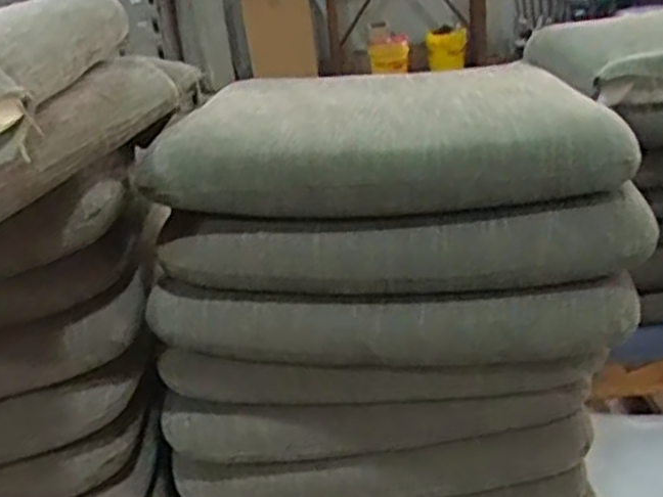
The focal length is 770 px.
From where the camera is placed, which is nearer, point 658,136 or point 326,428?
point 326,428

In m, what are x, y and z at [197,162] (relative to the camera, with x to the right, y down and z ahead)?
(-0.111, -0.072, 0.639)

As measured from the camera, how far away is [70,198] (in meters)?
0.62

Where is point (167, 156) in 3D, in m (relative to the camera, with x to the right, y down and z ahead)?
(-0.138, -0.077, 0.650)

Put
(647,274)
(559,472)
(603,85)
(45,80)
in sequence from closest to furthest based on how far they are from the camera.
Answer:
(45,80) → (559,472) → (603,85) → (647,274)

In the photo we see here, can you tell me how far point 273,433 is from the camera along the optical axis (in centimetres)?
74.1

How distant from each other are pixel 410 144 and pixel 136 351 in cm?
33.0

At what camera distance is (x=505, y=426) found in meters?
0.75

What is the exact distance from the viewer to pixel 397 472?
2.512 ft

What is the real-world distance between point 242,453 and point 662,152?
0.73 m

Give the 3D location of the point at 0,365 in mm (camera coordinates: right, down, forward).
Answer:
(-295, 105, 689)

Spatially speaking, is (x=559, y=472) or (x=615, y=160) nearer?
(x=615, y=160)

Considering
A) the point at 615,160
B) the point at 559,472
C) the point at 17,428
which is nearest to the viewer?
the point at 615,160

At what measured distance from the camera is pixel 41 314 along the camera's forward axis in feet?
2.26

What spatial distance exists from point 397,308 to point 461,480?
0.816 ft

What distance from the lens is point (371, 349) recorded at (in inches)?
25.98

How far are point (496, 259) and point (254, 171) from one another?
0.21 m

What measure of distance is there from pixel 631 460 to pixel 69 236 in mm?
821

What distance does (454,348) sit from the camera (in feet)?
2.11

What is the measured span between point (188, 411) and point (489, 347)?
31.5 cm

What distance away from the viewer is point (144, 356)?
2.444 ft

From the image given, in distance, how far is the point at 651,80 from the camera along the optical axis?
3.338ft

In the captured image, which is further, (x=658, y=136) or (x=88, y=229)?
(x=658, y=136)
